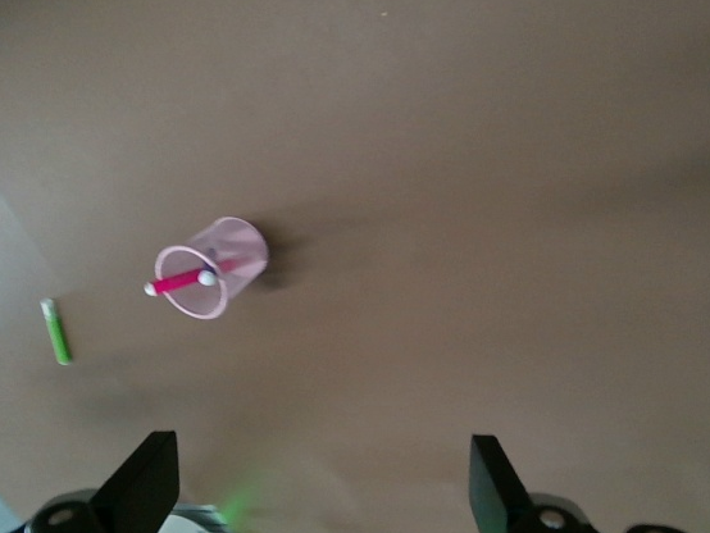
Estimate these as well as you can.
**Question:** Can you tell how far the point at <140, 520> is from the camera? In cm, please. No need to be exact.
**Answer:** Roughly 12 cm from the viewpoint.

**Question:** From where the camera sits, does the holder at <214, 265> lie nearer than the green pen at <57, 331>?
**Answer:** yes

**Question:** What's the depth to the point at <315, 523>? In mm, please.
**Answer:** 843 mm from the camera.

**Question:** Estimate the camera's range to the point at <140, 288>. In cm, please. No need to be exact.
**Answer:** About 73 cm.

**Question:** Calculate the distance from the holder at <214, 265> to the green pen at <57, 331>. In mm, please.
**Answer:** roughly 497 mm

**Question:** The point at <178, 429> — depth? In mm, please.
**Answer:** Somewhere near 864 mm.

